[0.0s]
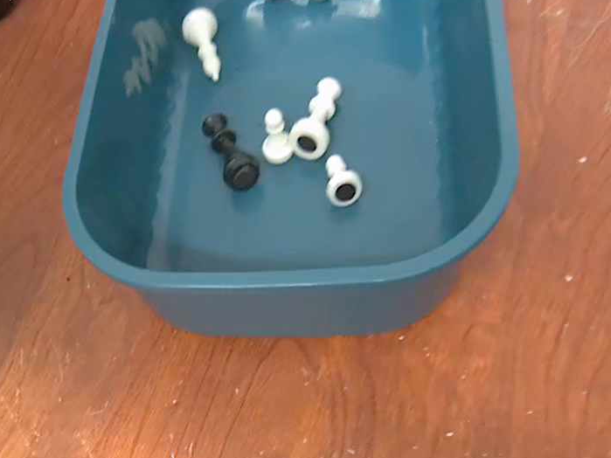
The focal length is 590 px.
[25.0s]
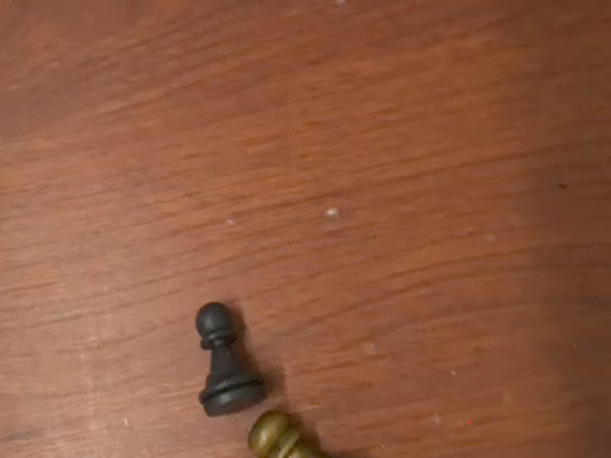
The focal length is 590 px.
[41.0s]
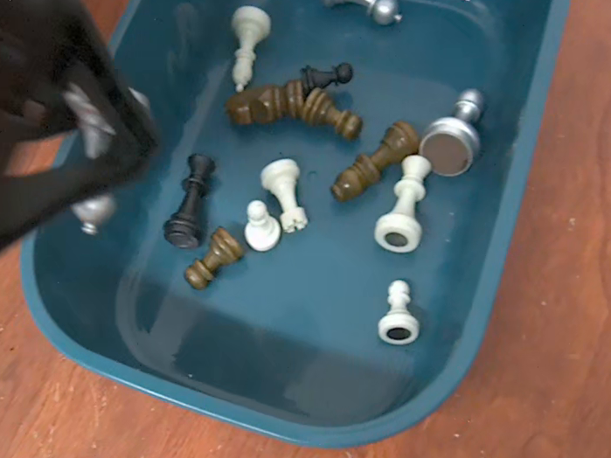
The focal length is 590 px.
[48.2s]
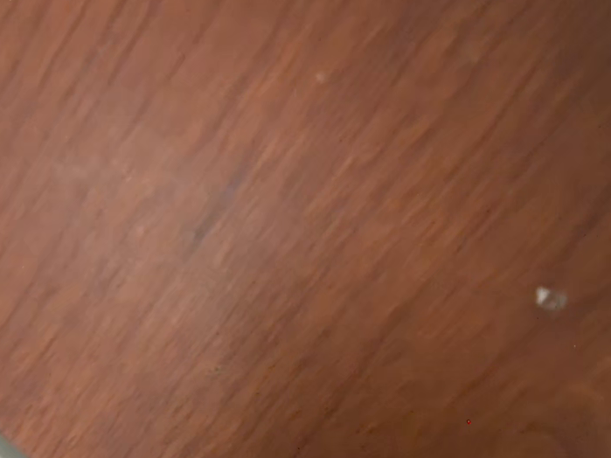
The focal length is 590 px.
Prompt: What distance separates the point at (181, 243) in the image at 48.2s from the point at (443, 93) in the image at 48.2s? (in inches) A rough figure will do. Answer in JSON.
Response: {"answer_in": 2}

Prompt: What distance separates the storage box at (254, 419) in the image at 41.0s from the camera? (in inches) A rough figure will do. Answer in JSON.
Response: {"answer_in": 7}

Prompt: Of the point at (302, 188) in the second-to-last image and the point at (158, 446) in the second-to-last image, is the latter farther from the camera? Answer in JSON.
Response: {"answer": false}

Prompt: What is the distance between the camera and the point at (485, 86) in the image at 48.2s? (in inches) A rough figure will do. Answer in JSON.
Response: {"answer_in": 4}

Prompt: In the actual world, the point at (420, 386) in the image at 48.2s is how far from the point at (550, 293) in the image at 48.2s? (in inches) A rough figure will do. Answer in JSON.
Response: {"answer_in": 1}

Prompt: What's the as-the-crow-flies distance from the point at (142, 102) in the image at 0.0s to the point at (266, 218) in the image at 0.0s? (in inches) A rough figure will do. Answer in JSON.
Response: {"answer_in": 3}

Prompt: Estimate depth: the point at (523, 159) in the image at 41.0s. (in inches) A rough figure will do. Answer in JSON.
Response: {"answer_in": 8}

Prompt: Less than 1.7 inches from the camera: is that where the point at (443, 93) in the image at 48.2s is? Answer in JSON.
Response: {"answer": false}

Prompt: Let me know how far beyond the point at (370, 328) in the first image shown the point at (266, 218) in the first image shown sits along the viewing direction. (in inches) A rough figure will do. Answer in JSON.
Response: {"answer_in": 2}

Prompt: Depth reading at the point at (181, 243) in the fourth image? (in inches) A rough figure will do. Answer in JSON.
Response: {"answer_in": 4}

